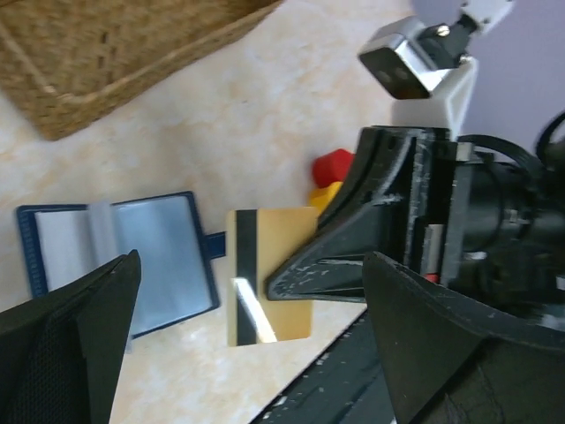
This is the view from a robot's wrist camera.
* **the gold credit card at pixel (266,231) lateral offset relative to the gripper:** Right: 9 mm
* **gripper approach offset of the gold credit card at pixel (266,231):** 52 mm
